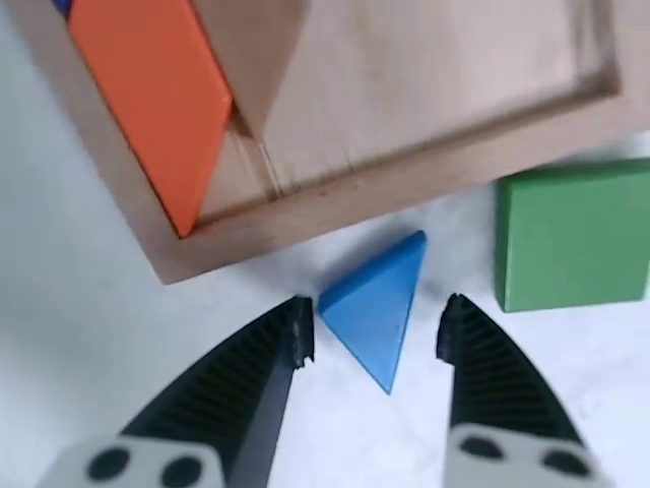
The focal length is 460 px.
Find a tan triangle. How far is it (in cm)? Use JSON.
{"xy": [259, 50], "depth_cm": 9.8}
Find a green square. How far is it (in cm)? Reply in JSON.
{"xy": [572, 236], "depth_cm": 11.2}
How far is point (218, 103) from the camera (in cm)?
10.0
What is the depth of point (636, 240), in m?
0.11
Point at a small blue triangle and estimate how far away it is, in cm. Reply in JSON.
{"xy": [381, 289], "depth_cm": 12.1}
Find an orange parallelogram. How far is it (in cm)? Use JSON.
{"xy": [153, 102], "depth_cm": 10.1}
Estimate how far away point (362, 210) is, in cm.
11.4
